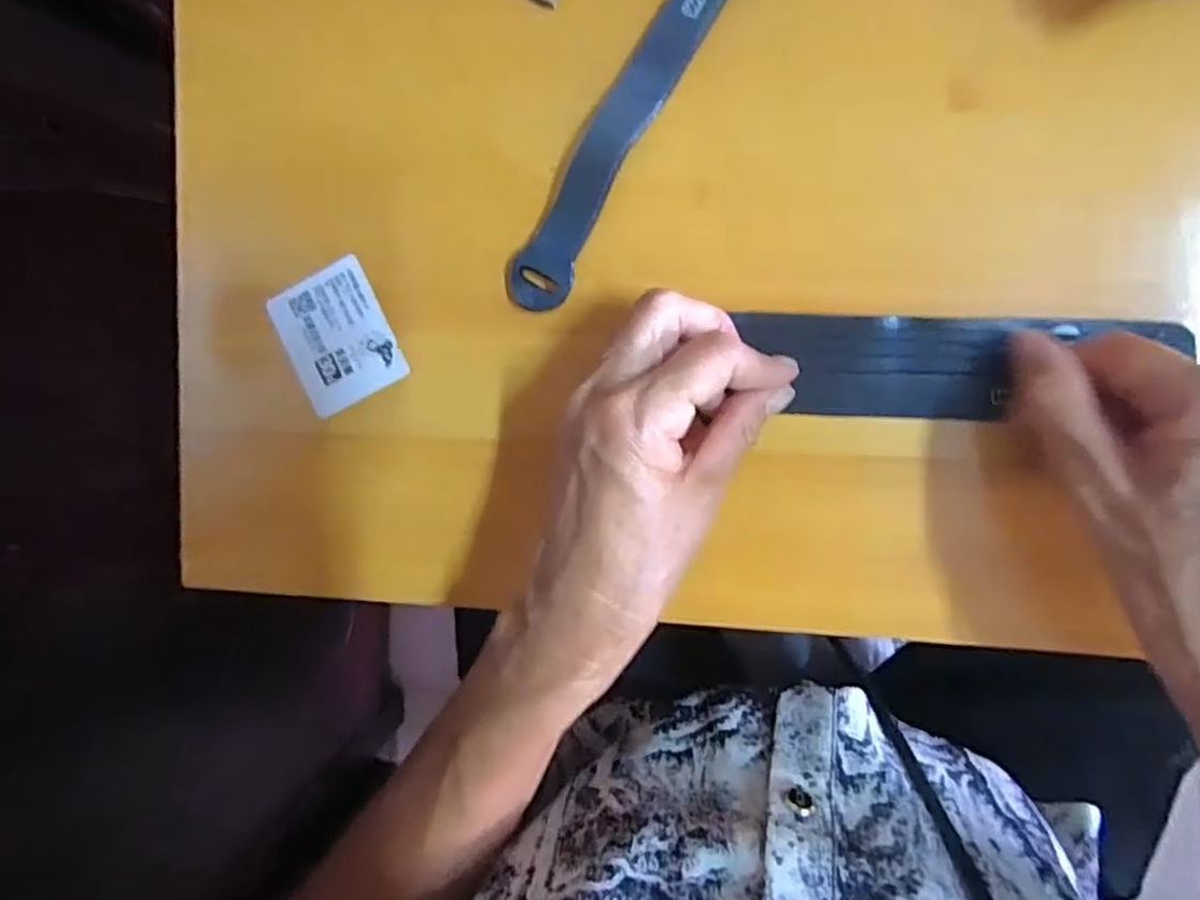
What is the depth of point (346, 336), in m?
0.308
